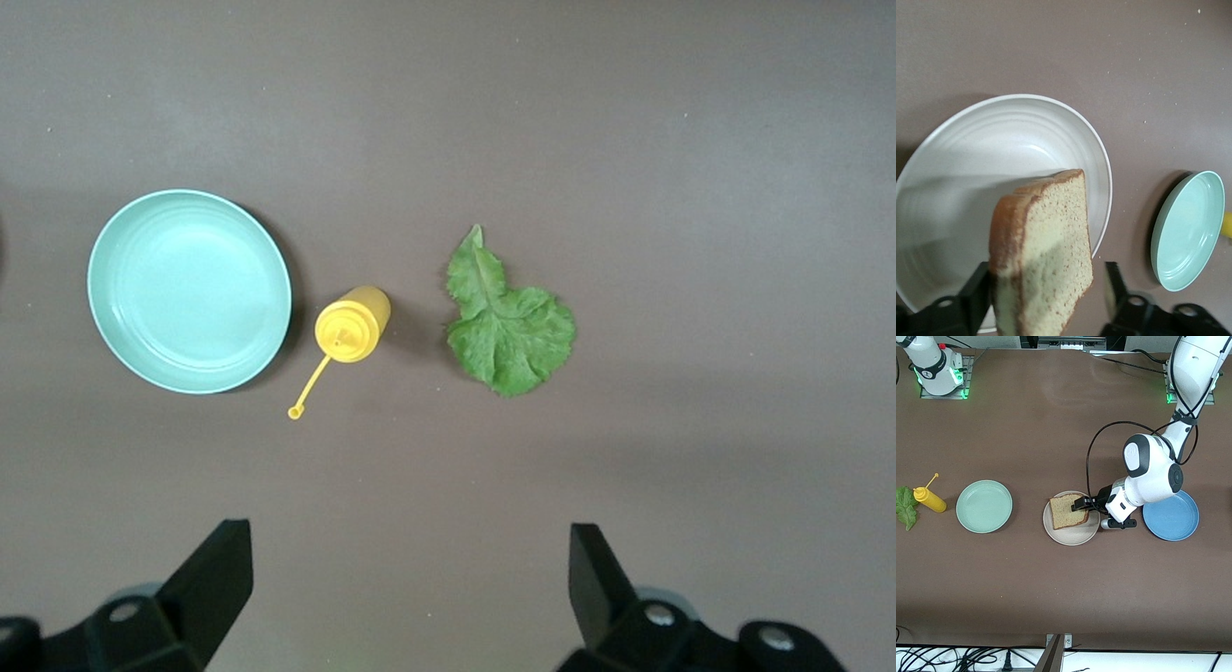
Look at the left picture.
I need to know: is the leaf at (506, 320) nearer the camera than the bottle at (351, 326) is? Nope
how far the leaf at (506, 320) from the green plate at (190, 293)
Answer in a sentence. The estimated distance from the green plate at (190, 293) to the leaf at (506, 320) is 31.9 centimeters.
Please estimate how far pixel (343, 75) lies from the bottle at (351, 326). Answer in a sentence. As the crow flies, pixel (343, 75) to the bottle at (351, 326) is 26.0 centimeters.
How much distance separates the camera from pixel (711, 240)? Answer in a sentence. The camera sees pixel (711, 240) at a depth of 52.6 centimeters.
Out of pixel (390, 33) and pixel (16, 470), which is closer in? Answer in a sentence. In the depth comparison of pixel (390, 33) and pixel (16, 470), the closer one is pixel (390, 33).
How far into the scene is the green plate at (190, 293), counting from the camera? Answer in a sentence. Judging by eye, the green plate at (190, 293) is 54.0 centimeters from the camera.
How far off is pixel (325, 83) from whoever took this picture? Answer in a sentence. In camera coordinates, pixel (325, 83) has a depth of 50.4 centimeters.
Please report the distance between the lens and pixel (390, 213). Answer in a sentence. Pixel (390, 213) appears at a camera distance of 52.6 centimeters.
